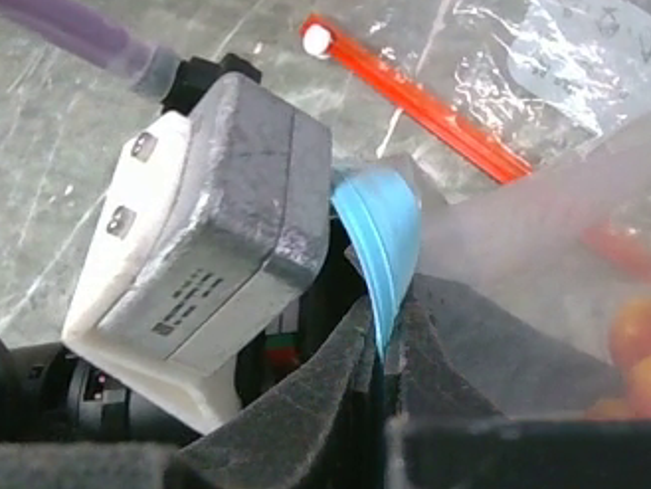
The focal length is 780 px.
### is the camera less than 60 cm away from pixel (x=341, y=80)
Yes.

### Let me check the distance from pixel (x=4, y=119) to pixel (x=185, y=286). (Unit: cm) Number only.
44.3

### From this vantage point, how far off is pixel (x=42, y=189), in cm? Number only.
48.7

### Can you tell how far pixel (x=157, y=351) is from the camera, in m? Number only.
0.142

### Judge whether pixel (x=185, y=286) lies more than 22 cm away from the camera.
No.

